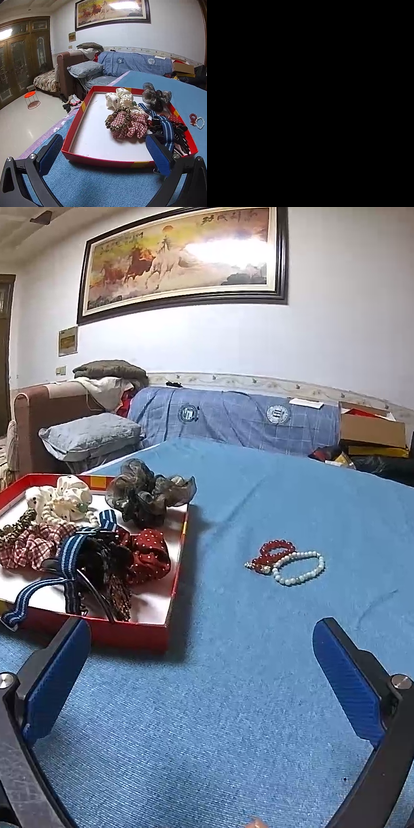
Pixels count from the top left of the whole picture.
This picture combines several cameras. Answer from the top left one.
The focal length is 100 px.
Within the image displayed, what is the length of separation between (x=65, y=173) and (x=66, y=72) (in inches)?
66.61

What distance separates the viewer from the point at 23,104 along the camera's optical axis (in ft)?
6.212

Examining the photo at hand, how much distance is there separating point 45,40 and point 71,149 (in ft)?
12.533

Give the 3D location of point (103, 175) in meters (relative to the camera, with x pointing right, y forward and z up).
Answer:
(-0.001, 0.128, -0.118)

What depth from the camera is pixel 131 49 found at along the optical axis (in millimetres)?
1713

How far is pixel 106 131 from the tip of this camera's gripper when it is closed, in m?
0.085

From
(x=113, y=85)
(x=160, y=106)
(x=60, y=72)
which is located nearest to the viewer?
(x=160, y=106)

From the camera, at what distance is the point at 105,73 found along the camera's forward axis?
1.839 metres

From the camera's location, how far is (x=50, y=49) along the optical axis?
2813 mm

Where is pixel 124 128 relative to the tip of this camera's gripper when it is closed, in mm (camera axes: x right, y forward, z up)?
(39, 54, -10)

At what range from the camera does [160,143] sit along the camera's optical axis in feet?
0.270

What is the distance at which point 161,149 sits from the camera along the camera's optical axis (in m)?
0.073

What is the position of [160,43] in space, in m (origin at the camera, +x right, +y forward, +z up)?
(1.050, 1.342, 1.130)

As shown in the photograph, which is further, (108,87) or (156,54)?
(156,54)

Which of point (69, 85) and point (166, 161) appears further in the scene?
point (69, 85)

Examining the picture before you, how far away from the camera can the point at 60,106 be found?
174.9cm

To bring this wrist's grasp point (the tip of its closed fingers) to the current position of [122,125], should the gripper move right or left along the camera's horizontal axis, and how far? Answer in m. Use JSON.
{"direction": "right", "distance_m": 0.036}

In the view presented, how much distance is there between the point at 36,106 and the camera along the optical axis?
1.803 metres

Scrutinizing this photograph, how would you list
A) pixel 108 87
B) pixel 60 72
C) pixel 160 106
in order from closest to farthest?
pixel 160 106 → pixel 108 87 → pixel 60 72

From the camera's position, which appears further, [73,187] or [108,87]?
[108,87]

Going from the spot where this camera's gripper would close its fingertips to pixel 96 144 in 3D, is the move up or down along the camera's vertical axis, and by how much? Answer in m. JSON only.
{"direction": "down", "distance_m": 0.042}

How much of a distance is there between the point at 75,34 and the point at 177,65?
2.580m

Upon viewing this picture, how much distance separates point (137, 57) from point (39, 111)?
83.48 inches

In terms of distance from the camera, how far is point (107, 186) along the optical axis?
4.36 inches

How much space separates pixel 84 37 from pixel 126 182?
2.756 meters

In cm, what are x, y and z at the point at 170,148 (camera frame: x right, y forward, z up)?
(11.3, 12.2, -7.5)

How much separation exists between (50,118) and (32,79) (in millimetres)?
2143
